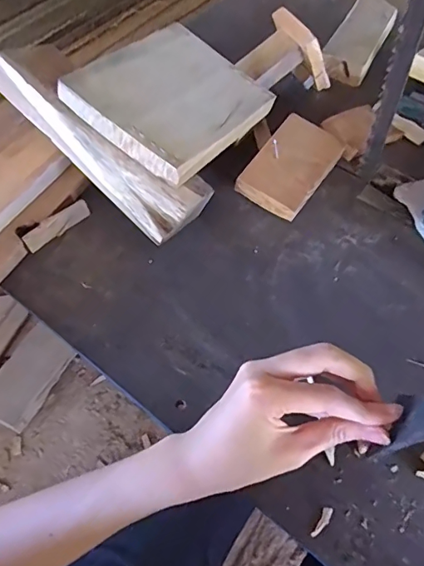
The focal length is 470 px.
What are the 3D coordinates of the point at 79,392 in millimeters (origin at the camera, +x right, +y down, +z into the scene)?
(-317, 261, 1130)

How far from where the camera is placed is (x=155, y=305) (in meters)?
0.412

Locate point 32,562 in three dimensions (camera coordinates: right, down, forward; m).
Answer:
(-0.127, 0.197, 0.338)

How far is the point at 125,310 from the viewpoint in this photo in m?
0.409

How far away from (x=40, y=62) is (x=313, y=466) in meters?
0.453

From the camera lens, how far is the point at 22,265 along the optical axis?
434mm

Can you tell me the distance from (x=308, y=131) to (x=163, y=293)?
233 millimetres

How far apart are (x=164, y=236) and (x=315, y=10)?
0.499 metres

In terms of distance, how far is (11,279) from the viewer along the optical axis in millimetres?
428

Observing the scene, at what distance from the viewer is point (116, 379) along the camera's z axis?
0.386 meters

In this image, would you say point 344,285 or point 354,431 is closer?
point 354,431

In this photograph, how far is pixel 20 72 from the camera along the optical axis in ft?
1.469

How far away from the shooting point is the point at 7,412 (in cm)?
106.2

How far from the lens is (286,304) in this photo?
0.413 m

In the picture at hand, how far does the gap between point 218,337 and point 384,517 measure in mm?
174

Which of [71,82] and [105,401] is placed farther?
[105,401]

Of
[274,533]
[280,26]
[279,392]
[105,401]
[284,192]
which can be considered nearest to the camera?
[279,392]

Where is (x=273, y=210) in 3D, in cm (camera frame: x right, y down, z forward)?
(6.0, -7.1, 46.2)

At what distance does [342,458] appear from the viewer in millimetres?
348

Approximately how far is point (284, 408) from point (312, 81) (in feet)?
1.378

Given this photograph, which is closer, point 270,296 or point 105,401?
point 270,296

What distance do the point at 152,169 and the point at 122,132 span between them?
4.2 cm

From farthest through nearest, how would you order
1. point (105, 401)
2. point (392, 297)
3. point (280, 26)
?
point (105, 401)
point (280, 26)
point (392, 297)
